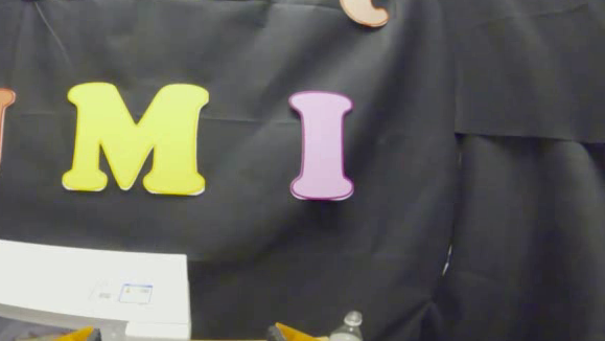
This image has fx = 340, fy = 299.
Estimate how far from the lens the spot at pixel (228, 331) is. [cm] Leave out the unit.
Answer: 80
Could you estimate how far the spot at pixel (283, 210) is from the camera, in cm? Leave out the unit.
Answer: 83
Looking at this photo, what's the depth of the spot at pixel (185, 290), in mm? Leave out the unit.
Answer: 466
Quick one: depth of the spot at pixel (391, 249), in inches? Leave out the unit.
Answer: 36
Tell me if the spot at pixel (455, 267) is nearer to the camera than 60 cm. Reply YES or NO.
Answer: NO.
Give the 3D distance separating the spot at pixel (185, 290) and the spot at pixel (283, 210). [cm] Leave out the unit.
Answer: 40
